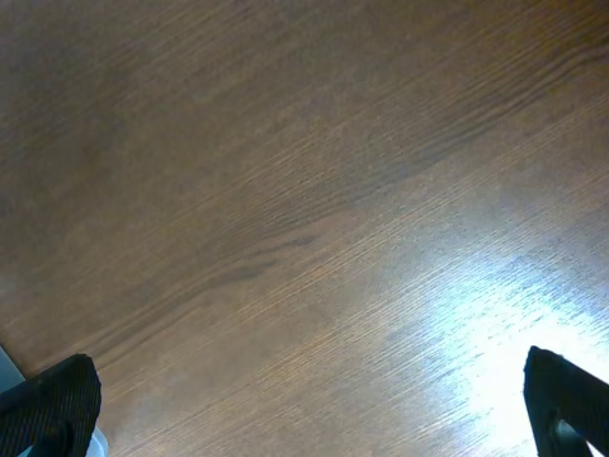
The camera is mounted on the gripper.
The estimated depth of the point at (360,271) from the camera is 32.8 cm.
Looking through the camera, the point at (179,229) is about 32.1 cm away.
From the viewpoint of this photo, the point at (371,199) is 32.5 cm away.
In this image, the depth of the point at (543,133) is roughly 32.8 cm.
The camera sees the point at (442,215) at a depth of 32.8 cm.
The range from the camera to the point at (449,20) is 32.0 cm.
